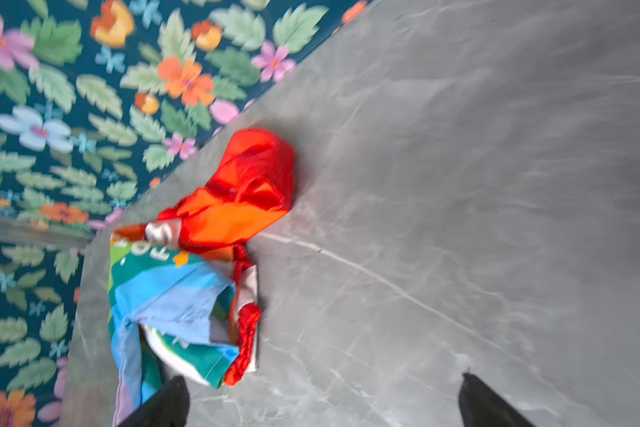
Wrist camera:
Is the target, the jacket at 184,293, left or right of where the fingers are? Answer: left
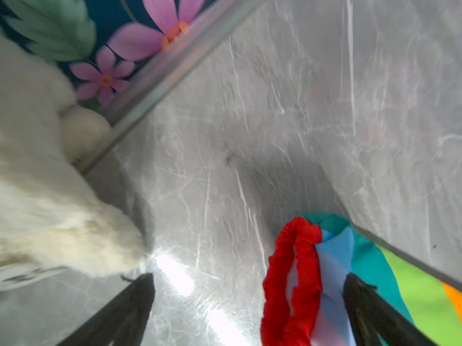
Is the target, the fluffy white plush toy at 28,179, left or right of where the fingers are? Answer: left
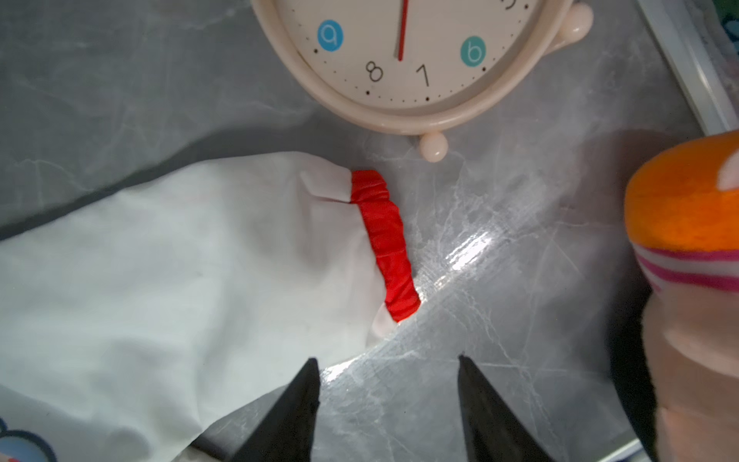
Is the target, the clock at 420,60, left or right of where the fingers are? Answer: right
